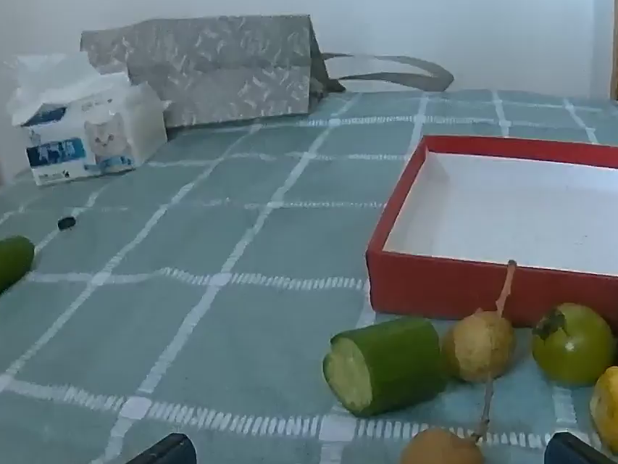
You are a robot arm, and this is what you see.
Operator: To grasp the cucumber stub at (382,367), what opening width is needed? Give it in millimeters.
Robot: About 33 millimeters, judging by the image.
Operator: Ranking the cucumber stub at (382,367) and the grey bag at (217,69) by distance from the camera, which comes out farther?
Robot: The grey bag, I'd say.
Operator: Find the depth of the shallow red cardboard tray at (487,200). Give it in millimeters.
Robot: Close to 368 millimeters.
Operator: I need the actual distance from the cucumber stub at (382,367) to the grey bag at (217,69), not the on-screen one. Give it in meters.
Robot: Somewhere around 0.503 meters.
